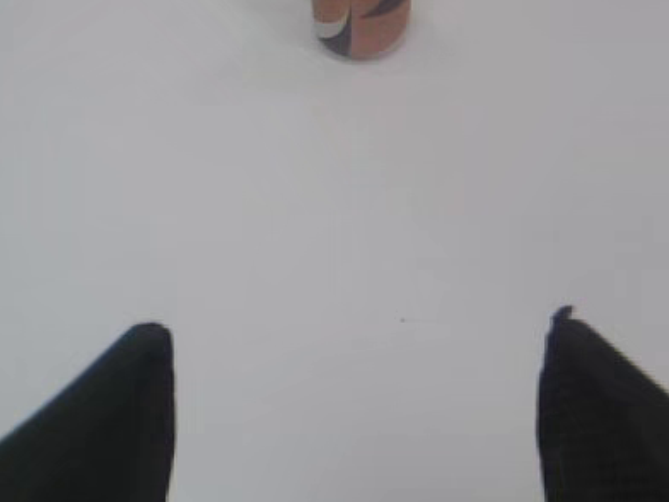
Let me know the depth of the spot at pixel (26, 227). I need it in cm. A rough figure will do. 42 centimeters
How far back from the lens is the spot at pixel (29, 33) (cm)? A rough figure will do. 50 centimeters
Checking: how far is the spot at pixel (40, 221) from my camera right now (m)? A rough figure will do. 0.43 meters
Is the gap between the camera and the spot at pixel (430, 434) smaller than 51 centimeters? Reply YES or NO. YES
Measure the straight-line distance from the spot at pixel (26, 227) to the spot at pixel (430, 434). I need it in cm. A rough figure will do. 22 centimeters
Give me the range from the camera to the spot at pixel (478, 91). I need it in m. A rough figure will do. 0.48 meters
